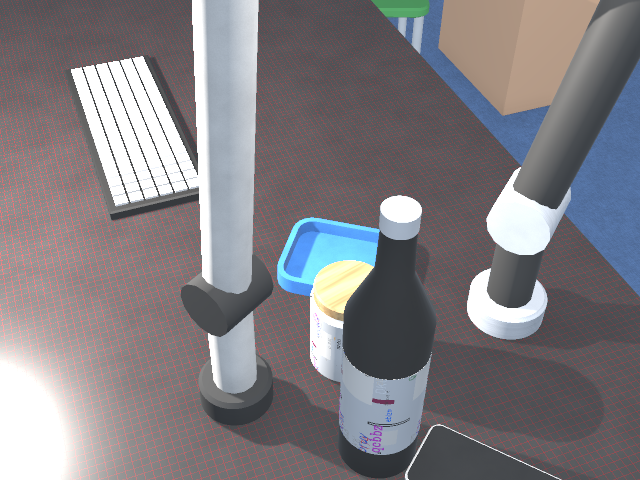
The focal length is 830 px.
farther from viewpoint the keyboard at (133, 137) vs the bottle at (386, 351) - The keyboard.
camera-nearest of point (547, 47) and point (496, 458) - Point (496, 458).
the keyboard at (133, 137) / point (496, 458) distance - 652 millimetres.
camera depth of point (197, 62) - 553 millimetres.
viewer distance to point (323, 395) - 847 millimetres.
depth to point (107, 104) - 1201 millimetres.
